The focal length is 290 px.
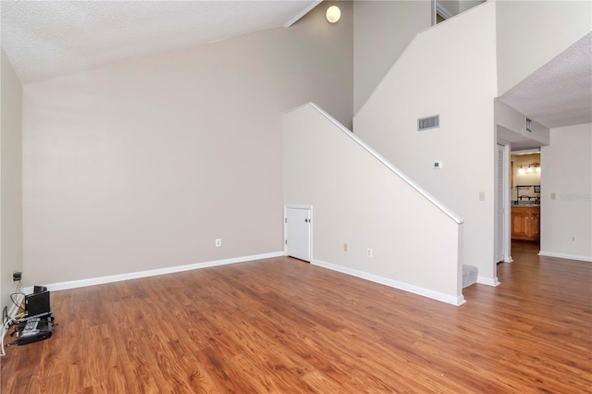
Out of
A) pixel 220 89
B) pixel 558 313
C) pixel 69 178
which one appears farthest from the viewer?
pixel 220 89

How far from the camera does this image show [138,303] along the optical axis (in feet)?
10.4

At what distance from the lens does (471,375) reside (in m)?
1.89

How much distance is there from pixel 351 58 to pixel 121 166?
5602 mm

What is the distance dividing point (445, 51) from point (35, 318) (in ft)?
19.2

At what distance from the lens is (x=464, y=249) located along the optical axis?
4.15 metres

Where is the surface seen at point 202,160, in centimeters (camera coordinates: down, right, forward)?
(-59, -153, 466)

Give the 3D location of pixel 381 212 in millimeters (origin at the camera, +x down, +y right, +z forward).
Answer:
(205, 1147, 3844)

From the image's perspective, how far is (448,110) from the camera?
4246 mm

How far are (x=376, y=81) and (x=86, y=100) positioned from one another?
5.49 m

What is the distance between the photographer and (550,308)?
3004 millimetres

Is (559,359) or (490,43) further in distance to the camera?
(490,43)

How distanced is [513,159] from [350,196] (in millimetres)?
6943

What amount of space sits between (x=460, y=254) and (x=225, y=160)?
370cm

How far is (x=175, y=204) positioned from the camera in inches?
174

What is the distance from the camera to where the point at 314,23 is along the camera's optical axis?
6133 millimetres

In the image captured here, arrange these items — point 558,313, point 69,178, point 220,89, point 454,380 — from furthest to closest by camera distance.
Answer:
point 220,89 → point 69,178 → point 558,313 → point 454,380

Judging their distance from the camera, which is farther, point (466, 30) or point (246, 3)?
point (466, 30)

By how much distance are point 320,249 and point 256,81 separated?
322 cm

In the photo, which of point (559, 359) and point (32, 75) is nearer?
point (559, 359)

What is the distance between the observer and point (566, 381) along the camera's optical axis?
71.6 inches

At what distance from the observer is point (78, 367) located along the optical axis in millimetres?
2004

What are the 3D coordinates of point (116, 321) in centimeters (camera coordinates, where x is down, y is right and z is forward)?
(119, -171, 273)
